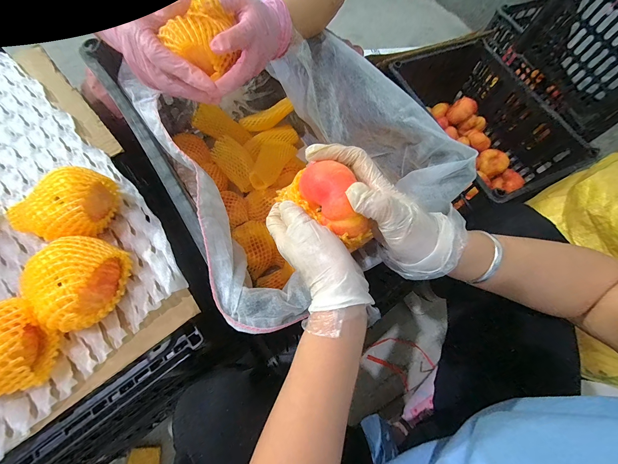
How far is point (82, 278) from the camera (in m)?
0.250
